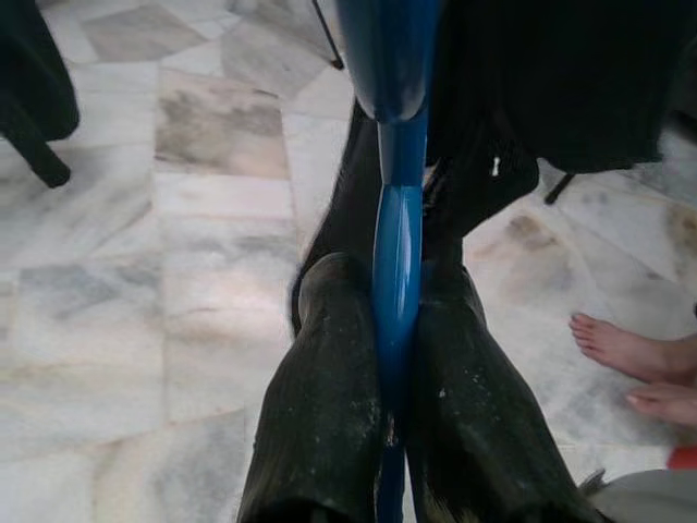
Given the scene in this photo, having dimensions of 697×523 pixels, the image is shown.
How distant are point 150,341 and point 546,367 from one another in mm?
732

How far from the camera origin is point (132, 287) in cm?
81.7

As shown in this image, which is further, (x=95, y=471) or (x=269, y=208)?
(x=269, y=208)

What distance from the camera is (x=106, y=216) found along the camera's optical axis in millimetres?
886

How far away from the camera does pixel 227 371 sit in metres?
0.76

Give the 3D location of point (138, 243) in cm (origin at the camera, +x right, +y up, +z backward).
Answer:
(-41.6, 3.6, -86.3)

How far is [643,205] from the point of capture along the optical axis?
1058mm

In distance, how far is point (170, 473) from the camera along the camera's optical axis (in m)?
0.67

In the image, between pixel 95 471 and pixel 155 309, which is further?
pixel 155 309

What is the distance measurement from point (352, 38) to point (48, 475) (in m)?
0.83

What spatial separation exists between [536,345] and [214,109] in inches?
35.64

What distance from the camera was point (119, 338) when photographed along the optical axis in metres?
0.77

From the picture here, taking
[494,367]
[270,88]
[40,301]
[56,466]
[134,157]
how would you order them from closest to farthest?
[494,367]
[56,466]
[40,301]
[134,157]
[270,88]

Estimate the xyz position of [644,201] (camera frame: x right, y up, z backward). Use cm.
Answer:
(72.8, 14.9, -106.7)

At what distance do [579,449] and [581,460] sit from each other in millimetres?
18

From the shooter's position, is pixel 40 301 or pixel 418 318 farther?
pixel 40 301

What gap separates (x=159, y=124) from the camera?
3.359 feet

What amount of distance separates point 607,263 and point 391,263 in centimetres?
104.3

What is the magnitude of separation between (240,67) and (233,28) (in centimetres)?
17.5

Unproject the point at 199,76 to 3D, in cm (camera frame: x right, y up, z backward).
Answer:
(-38.5, 47.9, -112.6)

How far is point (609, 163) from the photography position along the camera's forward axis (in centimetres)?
11.5

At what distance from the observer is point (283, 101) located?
110.5 centimetres

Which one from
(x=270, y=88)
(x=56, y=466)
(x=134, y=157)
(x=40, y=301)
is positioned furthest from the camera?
(x=270, y=88)
